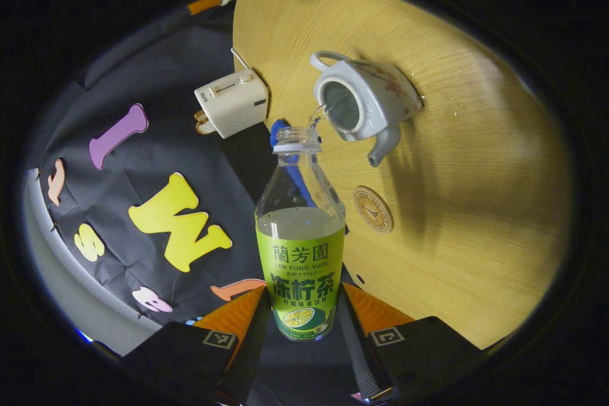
[request] Work out the camera-relative left/right, up/down and forward/back move that takes the bottle at [299, 211] to the spot where the green label at [302, 262] is. Give it in centimeters.
[reply] 0.2 to the right / 3.1 down / 0.1 forward
[request] Is the bottle slimmer than 3.1cm?
[reply] No
